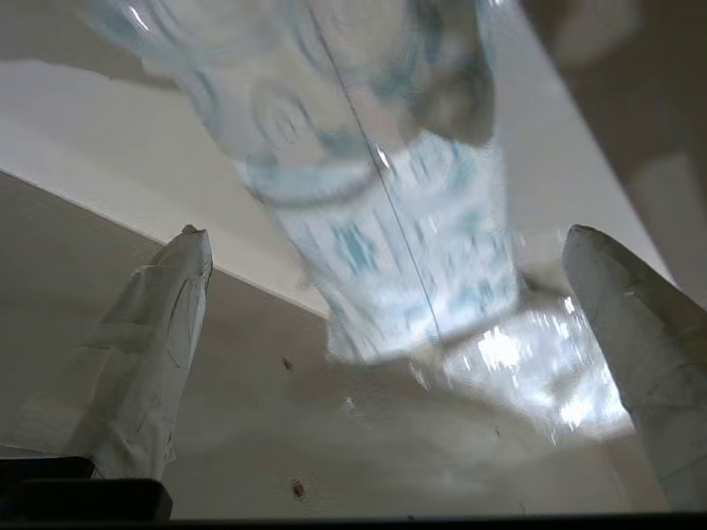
How far is the point at x=456, y=124 from me, looking through this camera? (in inches) Roughly is fine. Number only. 6
Kindly provide the distance between the point at x=87, y=49 and the point at x=228, y=262. (in inches) Roughly is fine. Number only. 5
The point at x=228, y=262 vs the point at x=641, y=61, which is nearer the lens? point at x=641, y=61
does the point at x=87, y=49 sit closer to the lens than the point at x=211, y=187 does Yes.
Range to the point at x=523, y=258? (in inches) Roughly is fine. Number only. 12
I'd like the distance from the camera to the point at x=292, y=115. (in inches) Roughly is fine. Number only. 5
